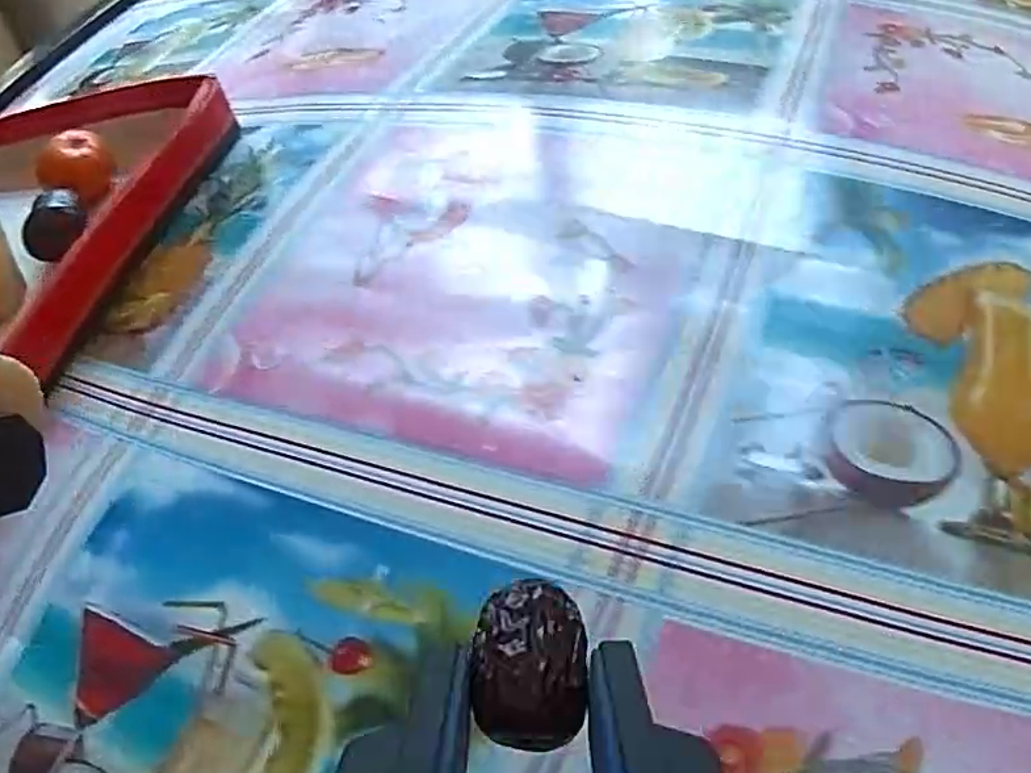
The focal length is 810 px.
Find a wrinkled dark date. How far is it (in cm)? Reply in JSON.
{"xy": [528, 635], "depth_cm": 11.7}
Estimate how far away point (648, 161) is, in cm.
23.6
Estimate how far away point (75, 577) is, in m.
0.183
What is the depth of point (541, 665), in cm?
11.4
